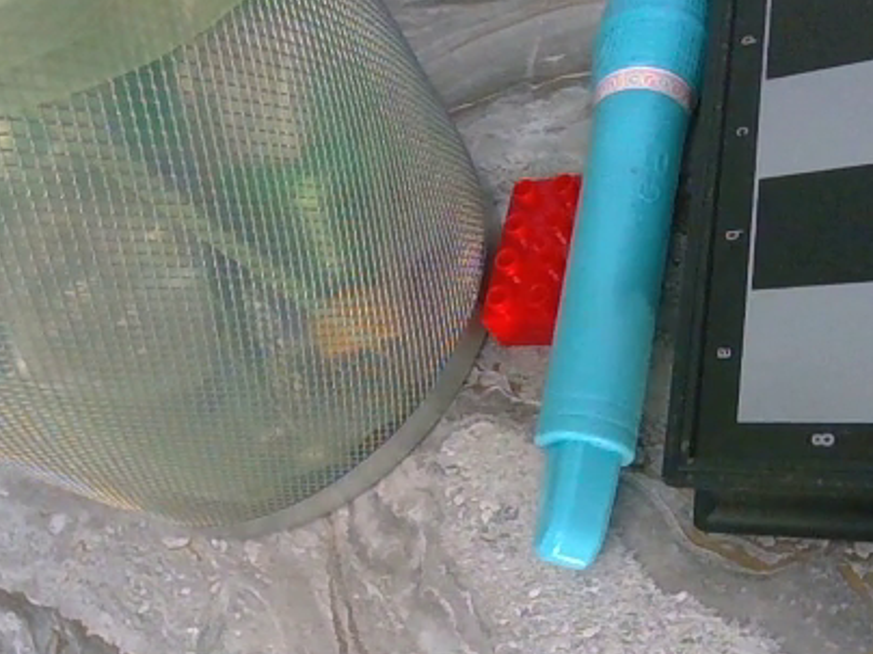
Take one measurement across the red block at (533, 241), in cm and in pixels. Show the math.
Physical size ~ 6.7 cm
Opposite edges: (513, 345), (546, 178)
Size in pixels = sqrt((546 - 513)**2 + (345 - 178)**2) = 170 px
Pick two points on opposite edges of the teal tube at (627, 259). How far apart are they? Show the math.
Physical size ~ 3.1 cm
Opposite edges: (570, 251), (664, 265)
Size in pixels = sqrt((664 - 570)**2 + (265 - 251)**2) = 95 px
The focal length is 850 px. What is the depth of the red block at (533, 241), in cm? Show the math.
Distance = focal length * physical size / size in pixels = 850 * 6.7 / 170 = 33.5 cm
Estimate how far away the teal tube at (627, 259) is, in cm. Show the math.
Distance = focal length * physical size / size in pixels = 850 * 3.1 / 95 = 27.7 cm
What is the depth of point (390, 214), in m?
0.268
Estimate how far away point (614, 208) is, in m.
0.284
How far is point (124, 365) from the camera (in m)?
0.232
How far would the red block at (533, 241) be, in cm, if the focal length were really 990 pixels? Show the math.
Distance = focal length * physical size / size in pixels = 990 * 6.7 / 170 = 39.0 cm
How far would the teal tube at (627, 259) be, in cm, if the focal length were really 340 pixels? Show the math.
Distance = focal length * physical size / size in pixels = 340 * 3.1 / 95 = 11.1 cm
